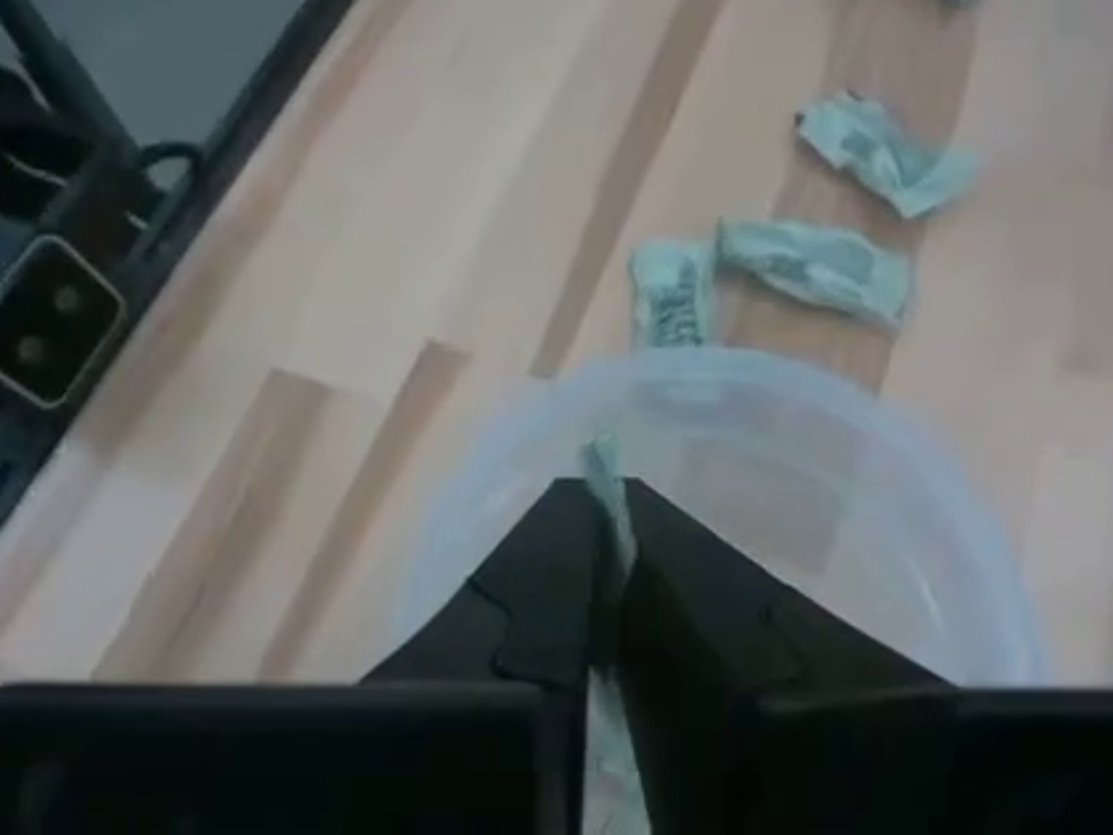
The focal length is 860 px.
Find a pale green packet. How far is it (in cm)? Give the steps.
Pixel: (920, 176)
Opposite edges: (804, 111), (959, 198)
Span in the image = √((959 − 804)² + (198 − 111)²) = 178 px
True span ≈ 5.9 cm
Distance from the camera = focal length × true span ÷ span in the image = 860 × 5.9 ÷ 178 = 28.5 cm
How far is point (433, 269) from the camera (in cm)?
28.9
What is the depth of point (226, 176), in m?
0.320
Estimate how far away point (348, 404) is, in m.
0.271
